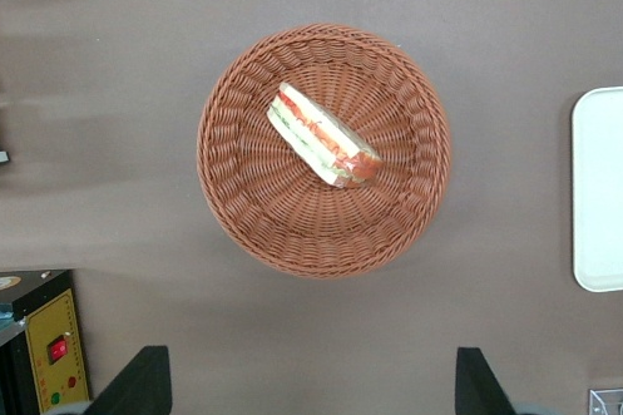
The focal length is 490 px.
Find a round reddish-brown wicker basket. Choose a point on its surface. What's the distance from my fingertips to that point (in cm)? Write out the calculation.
Where the fingertips would meet: pixel (317, 354), depth ~ 16.3 cm
Round reddish-brown wicker basket: pixel (250, 204), depth ~ 61.0 cm
Forward = object depth - fingertip depth = 61.0 - 16.3 = 44.7 cm
Right of the fingertips ~ -11.7 cm
Down from the fingertips ~ -4.4 cm
Distance = sqrt(forward**2 + right**2 + down**2) = sqrt(44.7**2 + (-11.7)**2 + (-4.4)**2) = 46.4 cm
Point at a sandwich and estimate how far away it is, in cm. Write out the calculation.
Pixel: (322, 136)
Edge pixels: (300, 156), (336, 120)
Apparent span = sqrt((336 - 300)**2 + (156 - 120)**2) = 51 px
Actual span ~ 5.5 cm
Distance = focal length * actual span / apparent span = 490 * 5.5 / 51 = 52.8 cm
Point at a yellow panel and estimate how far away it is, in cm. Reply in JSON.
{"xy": [49, 342], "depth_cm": 58.7}
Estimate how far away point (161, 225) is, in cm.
63.3
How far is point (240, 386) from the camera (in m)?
0.675
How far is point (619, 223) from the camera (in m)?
0.635
